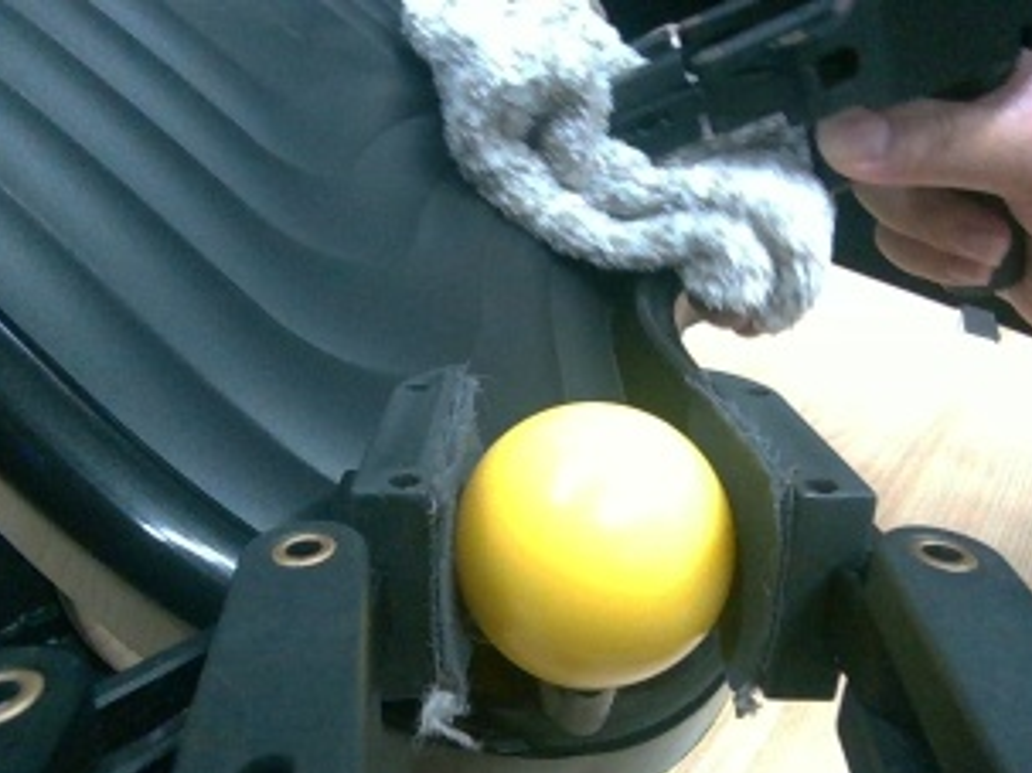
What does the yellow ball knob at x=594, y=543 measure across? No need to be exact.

3 cm.

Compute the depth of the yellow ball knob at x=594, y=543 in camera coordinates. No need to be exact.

8 cm.

